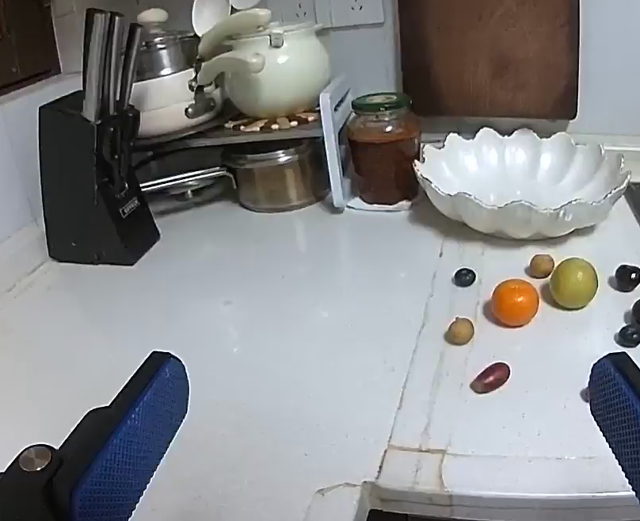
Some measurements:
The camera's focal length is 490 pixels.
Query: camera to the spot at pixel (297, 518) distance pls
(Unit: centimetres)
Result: Depth: 29.0 centimetres.
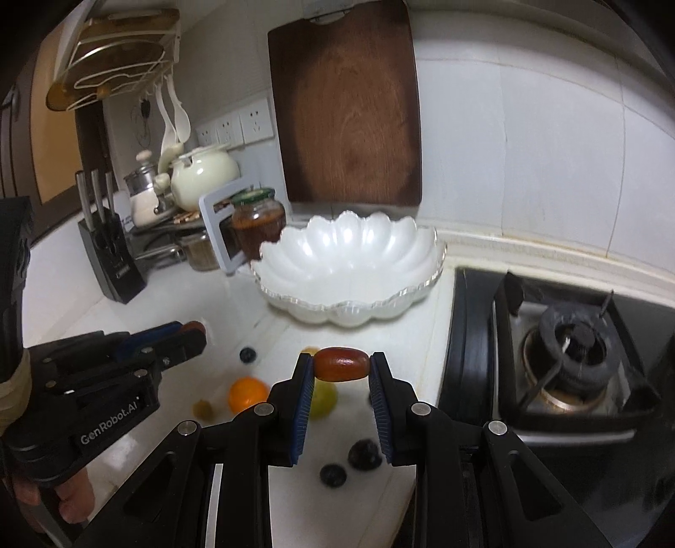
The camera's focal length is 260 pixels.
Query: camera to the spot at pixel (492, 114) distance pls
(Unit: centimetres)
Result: Depth: 29.2 centimetres.
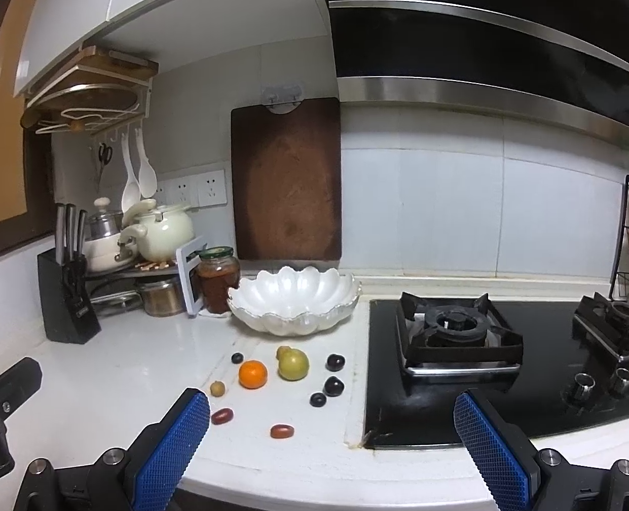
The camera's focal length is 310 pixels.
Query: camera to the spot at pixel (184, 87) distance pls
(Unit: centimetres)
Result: Depth: 72.9 centimetres.
